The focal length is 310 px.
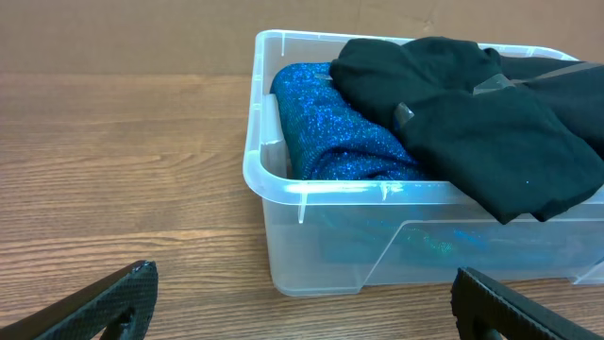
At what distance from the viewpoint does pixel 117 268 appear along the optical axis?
259mm

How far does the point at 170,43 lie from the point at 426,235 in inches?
21.00

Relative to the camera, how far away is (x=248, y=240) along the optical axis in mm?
293

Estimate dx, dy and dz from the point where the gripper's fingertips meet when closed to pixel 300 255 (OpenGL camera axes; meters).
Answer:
(-0.001, -0.023, -0.112)

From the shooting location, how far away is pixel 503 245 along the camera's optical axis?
0.223 m

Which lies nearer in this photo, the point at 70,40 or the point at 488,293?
the point at 488,293

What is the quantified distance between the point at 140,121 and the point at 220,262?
0.907ft

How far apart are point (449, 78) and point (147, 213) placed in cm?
29.7

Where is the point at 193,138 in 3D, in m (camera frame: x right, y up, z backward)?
(-0.150, 0.045, -0.416)

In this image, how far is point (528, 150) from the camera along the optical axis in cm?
16.3

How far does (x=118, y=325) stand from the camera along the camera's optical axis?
0.273 ft

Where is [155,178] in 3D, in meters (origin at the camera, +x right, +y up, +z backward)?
(-0.170, -0.009, -0.348)

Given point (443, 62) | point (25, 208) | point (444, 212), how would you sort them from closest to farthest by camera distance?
point (444, 212)
point (443, 62)
point (25, 208)

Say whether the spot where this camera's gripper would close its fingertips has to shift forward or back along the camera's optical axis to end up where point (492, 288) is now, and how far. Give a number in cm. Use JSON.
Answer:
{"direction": "back", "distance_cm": 2.0}

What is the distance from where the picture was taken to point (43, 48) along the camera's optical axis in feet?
1.670

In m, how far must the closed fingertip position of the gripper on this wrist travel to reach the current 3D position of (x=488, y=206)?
0.108

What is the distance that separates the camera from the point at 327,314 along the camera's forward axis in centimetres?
24.2

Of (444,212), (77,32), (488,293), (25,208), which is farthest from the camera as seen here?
(77,32)

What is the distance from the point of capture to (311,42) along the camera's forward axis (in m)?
0.366

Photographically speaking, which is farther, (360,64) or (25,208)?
(25,208)

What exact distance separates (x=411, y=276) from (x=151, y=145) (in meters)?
0.341

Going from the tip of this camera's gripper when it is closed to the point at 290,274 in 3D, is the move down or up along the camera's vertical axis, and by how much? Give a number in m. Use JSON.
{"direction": "down", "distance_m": 0.042}

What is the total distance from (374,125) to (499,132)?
72mm

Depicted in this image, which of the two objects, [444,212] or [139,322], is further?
[444,212]

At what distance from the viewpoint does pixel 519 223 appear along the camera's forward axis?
200mm

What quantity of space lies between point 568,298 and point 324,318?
22.1 cm

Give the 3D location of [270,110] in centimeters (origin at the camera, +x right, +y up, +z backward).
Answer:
(-3.1, 5.6, -27.8)
